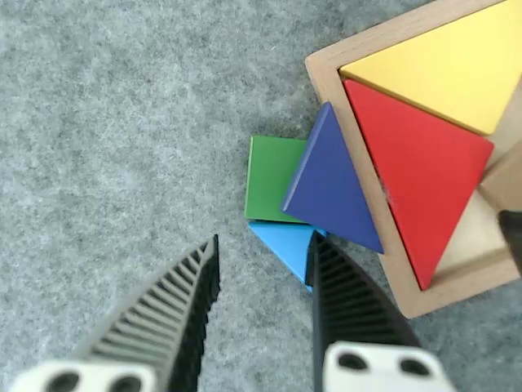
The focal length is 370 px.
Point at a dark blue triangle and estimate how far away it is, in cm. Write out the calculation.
Location: (325, 198)
Edge pixels: (282, 203), (357, 176)
Size in the image = √((357 − 282)² + (203 − 176)²) = 80 px
Physical size ≈ 3.1 cm
Distance = focal length × physical size ÷ size in the image = 370 × 3.1 ÷ 80 = 14.3 cm
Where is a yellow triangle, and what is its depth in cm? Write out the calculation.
Location: (457, 71)
Edge pixels: (429, 32), (468, 128)
Size in the image = √((468 − 429)² + (128 − 32)²) = 104 px
Physical size ≈ 4.1 cm
Distance = focal length × physical size ÷ size in the image = 370 × 4.1 ÷ 104 = 14.6 cm
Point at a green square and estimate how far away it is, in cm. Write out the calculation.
Location: (274, 158)
Edge pixels: (273, 220), (279, 138)
Size in the image = √((279 − 273)² + (220 − 138)²) = 82 px
Physical size ≈ 3.4 cm
Distance = focal length × physical size ÷ size in the image = 370 × 3.4 ÷ 82 = 15.3 cm
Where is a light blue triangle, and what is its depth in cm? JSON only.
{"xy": [287, 240], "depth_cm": 15.5}
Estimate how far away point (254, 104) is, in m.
0.167
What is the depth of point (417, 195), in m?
0.150
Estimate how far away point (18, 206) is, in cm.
17.7
